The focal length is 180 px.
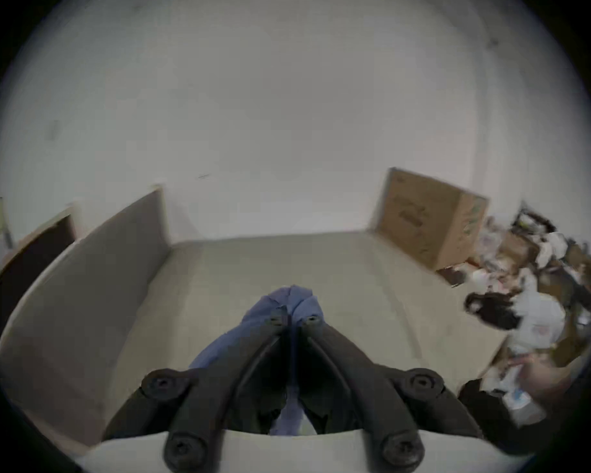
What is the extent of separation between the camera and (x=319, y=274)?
85.9 centimetres

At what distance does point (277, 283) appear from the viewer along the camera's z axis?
788 mm

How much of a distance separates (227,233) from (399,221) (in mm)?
1184

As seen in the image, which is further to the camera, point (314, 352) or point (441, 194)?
point (441, 194)

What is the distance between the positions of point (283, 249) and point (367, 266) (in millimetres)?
484

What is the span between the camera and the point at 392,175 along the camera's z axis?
1.167 meters

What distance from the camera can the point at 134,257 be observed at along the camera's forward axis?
1.732 ft

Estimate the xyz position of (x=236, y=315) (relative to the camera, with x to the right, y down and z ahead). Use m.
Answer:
(-0.215, 0.291, 0.615)

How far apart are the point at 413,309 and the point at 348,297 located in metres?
0.293

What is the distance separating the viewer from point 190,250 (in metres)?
1.023

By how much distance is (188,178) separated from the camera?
893mm

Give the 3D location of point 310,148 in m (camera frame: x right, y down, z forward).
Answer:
(0.091, -0.508, 0.976)

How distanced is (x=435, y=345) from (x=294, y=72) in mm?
1422

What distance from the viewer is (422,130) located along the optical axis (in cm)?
104.1

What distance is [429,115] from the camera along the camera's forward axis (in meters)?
0.989

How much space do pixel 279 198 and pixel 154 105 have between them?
960 mm

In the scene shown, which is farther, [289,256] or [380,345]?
[289,256]

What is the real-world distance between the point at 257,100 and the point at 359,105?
0.613 metres

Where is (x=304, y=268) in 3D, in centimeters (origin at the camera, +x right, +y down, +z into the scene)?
(4.3, 16.0, 90.1)

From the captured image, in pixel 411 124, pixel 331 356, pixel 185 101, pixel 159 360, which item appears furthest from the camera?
pixel 411 124

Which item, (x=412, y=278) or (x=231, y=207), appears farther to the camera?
(x=231, y=207)

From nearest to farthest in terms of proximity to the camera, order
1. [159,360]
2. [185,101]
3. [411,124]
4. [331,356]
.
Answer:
[331,356], [159,360], [185,101], [411,124]

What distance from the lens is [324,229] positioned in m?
1.233
